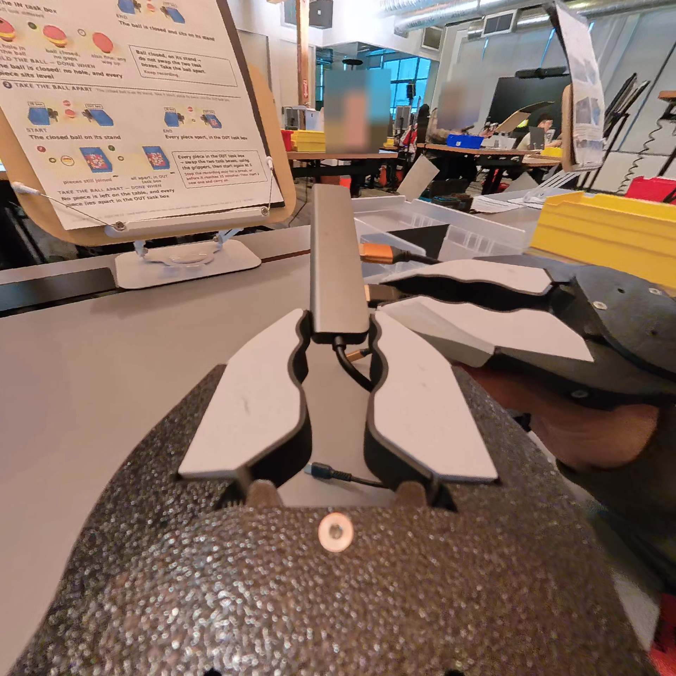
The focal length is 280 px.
how far the spot at 293,295 from the spot at 13,241
Report lengths in inches. Round it. Format: JSON
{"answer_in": 26}

I'd like the distance from the camera to the spot at 358,315. Report lengths in inches. Round it. Format: JSON
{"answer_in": 5}

From where this photo was taken, how far away is the spot at 13,241 in inches? Round it. Format: JSON
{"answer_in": 24}

Say which is nearer to the lens: the spot at 140,305 or the spot at 458,305. Format: JSON
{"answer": "spot at 458,305"}

Please tell me the depth of the spot at 628,408 as seen from the camera. Report lengths in inches. Round it. Format: JSON
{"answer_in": 5}

For the log: distance between the spot at 458,305 and the spot at 140,305 in inches? Round it. Format: JSON
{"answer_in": 17}

